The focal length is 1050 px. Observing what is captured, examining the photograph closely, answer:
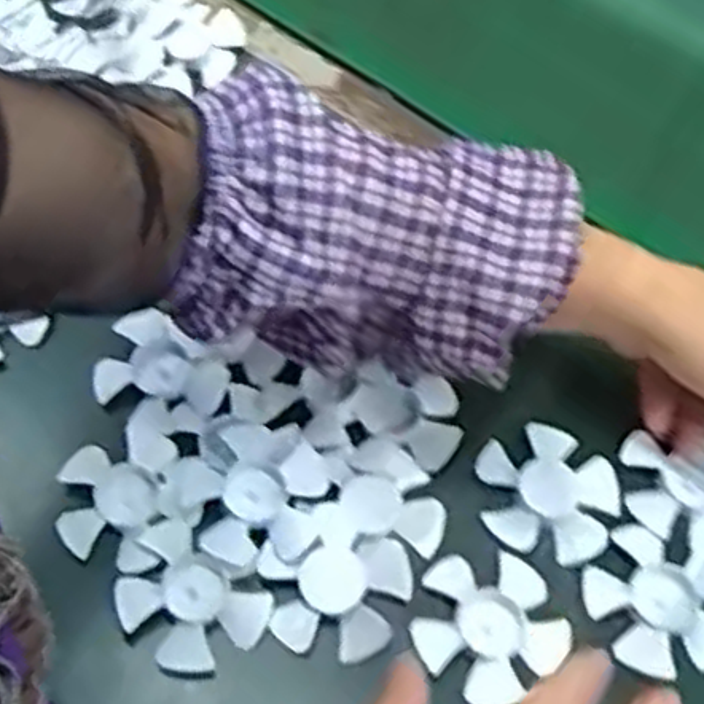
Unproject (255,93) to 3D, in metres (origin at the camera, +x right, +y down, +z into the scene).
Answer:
(-0.039, -0.105, 0.420)

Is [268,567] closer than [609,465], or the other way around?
[268,567]

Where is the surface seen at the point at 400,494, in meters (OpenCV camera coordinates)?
(0.024, 0.072, 0.539)

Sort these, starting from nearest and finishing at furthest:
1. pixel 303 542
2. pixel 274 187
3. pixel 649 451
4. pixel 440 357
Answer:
pixel 274 187 → pixel 440 357 → pixel 303 542 → pixel 649 451

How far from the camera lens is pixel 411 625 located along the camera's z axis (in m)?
0.510

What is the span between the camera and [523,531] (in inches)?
21.30

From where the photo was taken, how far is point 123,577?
505 millimetres

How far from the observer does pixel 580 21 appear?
77.0 centimetres

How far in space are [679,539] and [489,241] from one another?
0.203 m

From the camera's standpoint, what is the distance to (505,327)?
1.454 ft

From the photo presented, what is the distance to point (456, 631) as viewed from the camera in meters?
0.511

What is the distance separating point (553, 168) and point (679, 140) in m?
0.313

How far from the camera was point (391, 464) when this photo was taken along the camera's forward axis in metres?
0.549

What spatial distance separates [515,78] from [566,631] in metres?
0.429

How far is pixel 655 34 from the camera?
76.6 centimetres

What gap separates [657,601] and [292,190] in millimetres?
275

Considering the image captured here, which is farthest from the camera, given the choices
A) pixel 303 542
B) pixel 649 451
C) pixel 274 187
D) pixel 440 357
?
pixel 649 451

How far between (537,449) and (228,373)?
6.62 inches

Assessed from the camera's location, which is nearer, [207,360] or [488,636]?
[488,636]

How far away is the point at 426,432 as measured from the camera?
0.560 m

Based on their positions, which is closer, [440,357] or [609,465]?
[440,357]

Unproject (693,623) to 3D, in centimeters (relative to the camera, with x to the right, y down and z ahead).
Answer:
(16.2, 12.9, 52.0)

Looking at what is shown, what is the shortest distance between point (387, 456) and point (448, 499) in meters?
0.038
